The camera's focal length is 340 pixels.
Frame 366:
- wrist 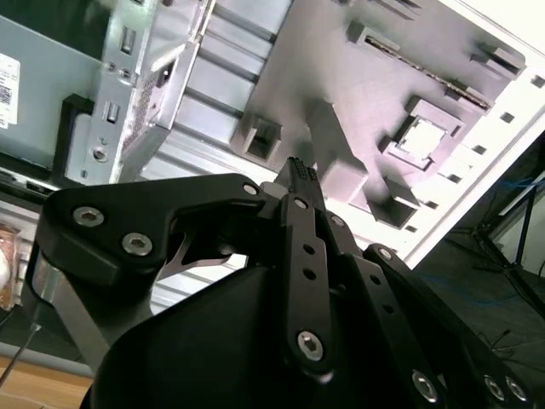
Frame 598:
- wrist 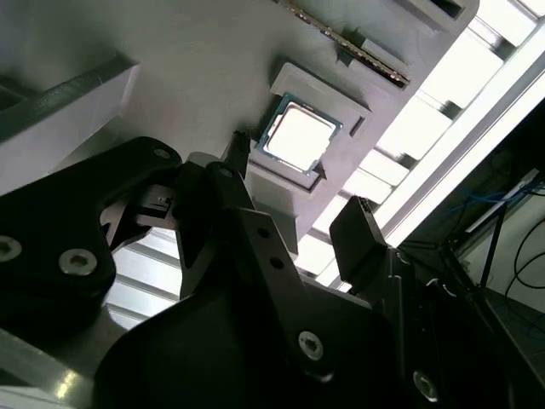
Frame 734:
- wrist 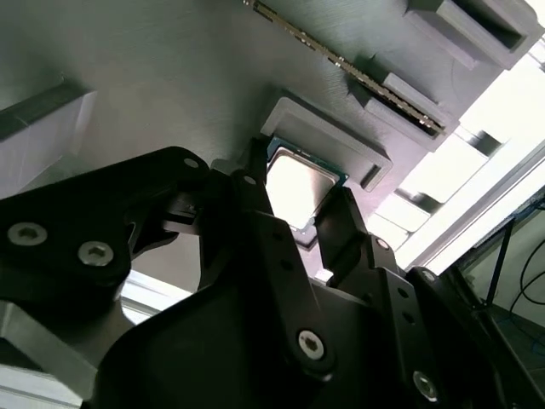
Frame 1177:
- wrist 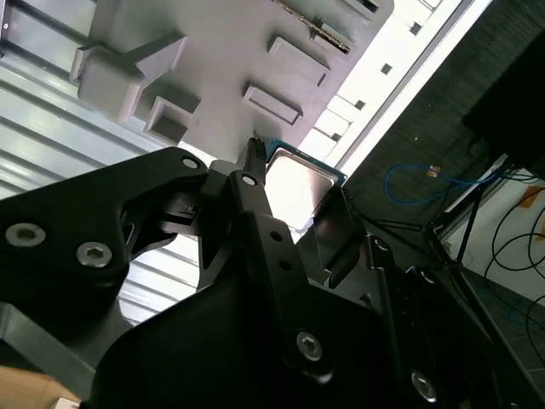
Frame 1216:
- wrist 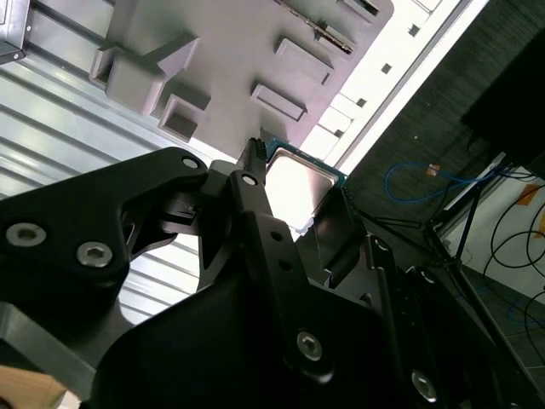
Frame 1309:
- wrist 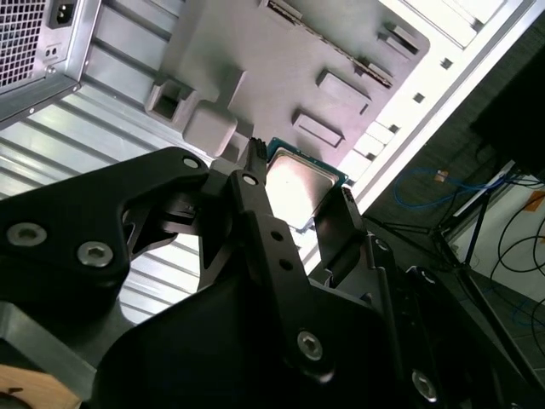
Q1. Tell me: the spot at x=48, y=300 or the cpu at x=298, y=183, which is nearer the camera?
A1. the spot at x=48, y=300

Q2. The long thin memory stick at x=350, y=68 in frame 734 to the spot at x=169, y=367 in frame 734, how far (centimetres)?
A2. 10.4 centimeters

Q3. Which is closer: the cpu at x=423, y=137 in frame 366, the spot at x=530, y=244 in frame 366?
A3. the cpu at x=423, y=137 in frame 366

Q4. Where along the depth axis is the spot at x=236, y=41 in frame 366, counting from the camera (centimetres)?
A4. 31.1 centimeters

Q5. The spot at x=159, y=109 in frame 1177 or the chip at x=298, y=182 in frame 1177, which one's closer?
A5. the chip at x=298, y=182 in frame 1177

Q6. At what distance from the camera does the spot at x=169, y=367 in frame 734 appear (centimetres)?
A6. 5.6 centimeters

